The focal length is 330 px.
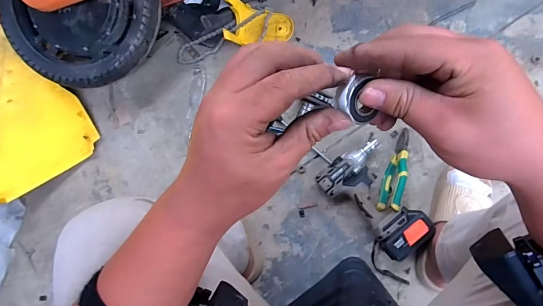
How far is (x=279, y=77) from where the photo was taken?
199 mm

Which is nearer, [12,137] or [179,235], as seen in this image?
[179,235]

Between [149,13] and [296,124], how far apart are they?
2.196 feet

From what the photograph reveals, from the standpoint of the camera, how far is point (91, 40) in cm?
77.8

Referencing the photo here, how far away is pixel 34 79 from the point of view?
35.67 inches

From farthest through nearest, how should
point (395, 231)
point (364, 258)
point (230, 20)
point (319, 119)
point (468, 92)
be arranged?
point (230, 20) → point (364, 258) → point (395, 231) → point (319, 119) → point (468, 92)

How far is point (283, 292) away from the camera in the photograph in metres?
0.796

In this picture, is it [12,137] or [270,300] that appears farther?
[12,137]

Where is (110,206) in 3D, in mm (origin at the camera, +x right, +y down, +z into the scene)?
(-172, 56, 375)

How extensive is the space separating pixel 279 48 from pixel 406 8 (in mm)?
716

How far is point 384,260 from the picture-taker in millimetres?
751

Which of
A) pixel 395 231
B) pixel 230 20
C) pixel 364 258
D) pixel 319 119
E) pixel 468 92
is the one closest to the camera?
pixel 468 92

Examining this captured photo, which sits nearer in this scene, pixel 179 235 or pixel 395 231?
pixel 179 235

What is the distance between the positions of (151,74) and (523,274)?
89.0 centimetres

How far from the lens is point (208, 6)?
0.869 metres

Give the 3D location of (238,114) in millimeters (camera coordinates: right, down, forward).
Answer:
(-19, -23, 198)

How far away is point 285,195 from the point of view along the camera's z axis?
0.813 m

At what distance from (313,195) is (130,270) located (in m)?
0.585

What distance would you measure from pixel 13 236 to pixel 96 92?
16.87 inches

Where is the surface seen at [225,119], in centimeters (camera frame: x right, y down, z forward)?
(-2.7, -2.0, 20.2)

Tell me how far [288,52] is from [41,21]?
0.823 meters

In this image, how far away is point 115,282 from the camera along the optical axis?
250 mm

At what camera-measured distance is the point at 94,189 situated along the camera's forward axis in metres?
0.920
